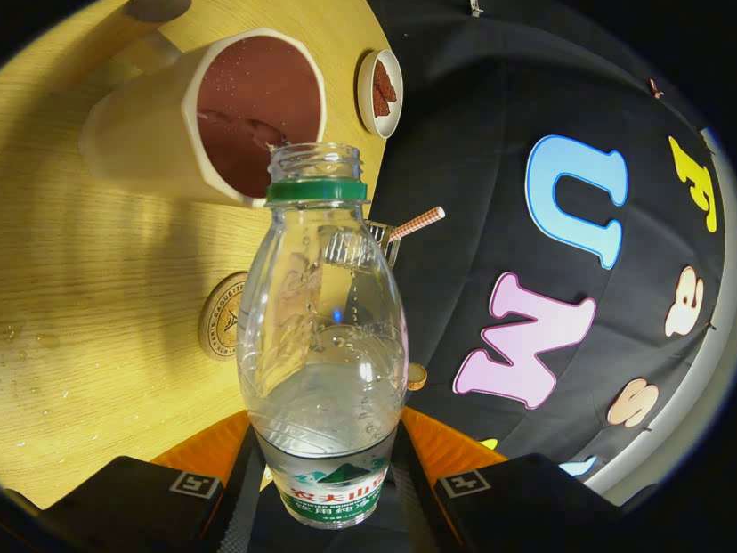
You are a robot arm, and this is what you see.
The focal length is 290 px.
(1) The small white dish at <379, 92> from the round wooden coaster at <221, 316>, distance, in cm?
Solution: 51.6 cm
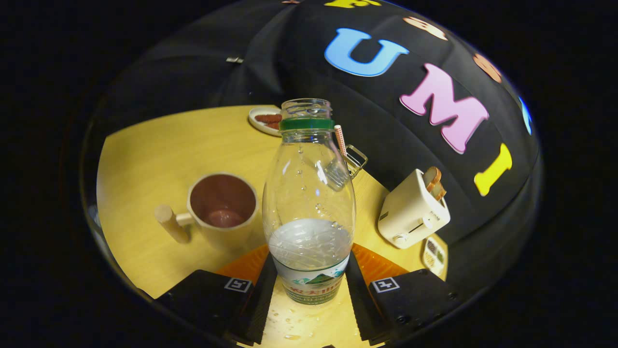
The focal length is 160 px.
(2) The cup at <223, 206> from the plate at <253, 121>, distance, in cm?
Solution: 39.1 cm
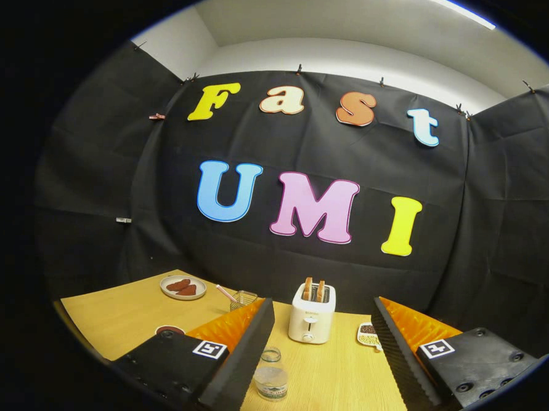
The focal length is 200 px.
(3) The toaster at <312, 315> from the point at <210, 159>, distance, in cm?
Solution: 90.3 cm
